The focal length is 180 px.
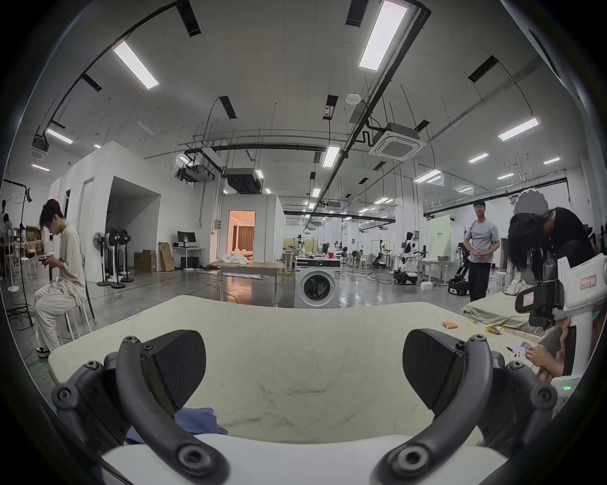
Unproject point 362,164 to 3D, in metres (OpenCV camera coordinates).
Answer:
(2.953, -3.957, 8.233)

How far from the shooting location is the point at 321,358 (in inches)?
23.24

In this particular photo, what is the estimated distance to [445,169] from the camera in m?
6.847

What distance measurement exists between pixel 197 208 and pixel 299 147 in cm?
452.8

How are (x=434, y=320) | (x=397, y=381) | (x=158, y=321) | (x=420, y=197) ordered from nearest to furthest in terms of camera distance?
1. (x=397, y=381)
2. (x=158, y=321)
3. (x=434, y=320)
4. (x=420, y=197)

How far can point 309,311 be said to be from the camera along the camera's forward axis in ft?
3.706

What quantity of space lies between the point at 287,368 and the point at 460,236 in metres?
5.691

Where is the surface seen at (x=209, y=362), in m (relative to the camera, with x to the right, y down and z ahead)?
(-0.331, 0.421, 0.481)

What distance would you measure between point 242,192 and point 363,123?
5.444 metres

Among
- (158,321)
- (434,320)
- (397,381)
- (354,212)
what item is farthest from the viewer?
(354,212)

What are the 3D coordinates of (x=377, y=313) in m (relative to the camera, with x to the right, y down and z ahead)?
(0.477, 0.466, 1.061)

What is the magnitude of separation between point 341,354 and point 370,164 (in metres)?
9.237

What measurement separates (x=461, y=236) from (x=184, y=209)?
8.995 meters

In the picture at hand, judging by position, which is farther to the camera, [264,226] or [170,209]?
[264,226]

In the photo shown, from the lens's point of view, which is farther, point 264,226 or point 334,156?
point 264,226

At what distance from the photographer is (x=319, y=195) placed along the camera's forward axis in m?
8.754

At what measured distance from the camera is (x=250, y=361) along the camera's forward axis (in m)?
0.542

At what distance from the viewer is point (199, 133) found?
5530 millimetres

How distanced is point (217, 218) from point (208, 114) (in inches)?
159.37

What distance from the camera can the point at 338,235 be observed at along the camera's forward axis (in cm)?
902.4

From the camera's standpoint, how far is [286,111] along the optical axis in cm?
487.9

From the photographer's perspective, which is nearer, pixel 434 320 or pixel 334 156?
pixel 434 320

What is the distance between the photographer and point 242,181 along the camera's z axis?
236.78 inches
